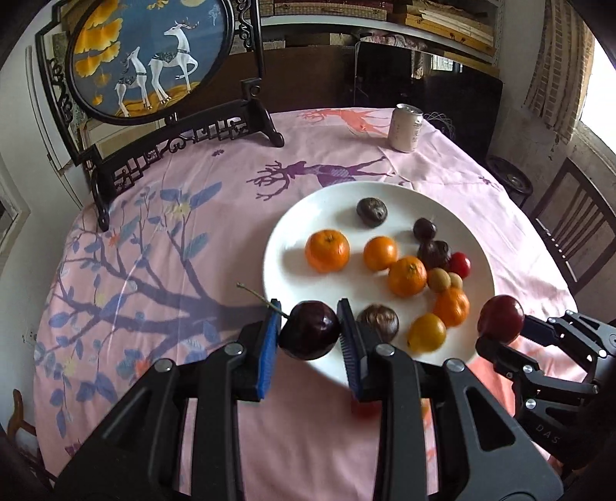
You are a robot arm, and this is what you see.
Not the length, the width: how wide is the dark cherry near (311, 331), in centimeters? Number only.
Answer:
2.5
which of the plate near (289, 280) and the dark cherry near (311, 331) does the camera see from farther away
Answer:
plate
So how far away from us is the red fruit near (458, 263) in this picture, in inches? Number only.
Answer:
8.8
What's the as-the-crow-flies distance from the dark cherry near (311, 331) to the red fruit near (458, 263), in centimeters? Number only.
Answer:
20.6
